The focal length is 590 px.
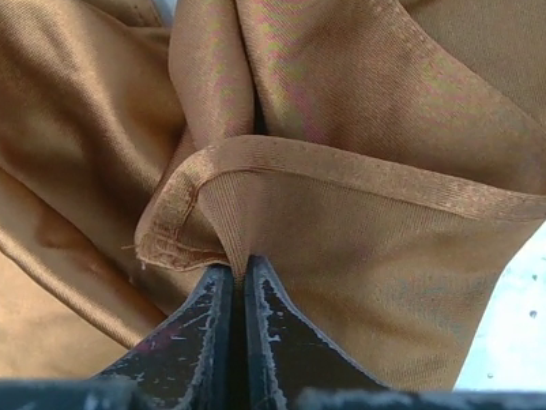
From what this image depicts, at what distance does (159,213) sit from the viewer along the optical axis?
16.2cm

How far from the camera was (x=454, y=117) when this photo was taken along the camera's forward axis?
17.0 cm

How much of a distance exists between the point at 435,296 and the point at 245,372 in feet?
0.302

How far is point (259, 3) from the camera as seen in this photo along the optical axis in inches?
6.03

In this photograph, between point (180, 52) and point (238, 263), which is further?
point (180, 52)

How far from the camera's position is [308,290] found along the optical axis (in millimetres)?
167

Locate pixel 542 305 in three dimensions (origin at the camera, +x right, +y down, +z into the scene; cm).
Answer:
(8.8, 3.3, 19.5)

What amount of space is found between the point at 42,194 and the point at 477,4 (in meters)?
0.151

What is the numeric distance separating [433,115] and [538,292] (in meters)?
0.072

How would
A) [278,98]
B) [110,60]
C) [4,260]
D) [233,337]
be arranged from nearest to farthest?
1. [233,337]
2. [278,98]
3. [110,60]
4. [4,260]

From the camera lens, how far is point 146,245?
0.169 m

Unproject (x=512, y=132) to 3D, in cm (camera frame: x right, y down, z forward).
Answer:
(6.9, -2.1, 17.1)

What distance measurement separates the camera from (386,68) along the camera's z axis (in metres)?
0.169

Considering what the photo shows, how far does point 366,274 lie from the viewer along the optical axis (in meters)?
0.171

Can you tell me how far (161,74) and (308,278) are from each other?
0.082 meters

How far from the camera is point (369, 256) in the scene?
169 mm

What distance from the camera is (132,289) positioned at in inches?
7.79

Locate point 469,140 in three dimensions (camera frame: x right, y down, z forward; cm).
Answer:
(5.7, -1.9, 17.2)

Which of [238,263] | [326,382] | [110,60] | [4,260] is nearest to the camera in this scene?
[326,382]

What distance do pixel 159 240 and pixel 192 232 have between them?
1.0 centimetres

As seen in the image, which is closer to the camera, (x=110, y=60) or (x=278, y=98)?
(x=278, y=98)

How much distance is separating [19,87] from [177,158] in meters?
0.061

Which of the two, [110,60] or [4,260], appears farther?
[4,260]
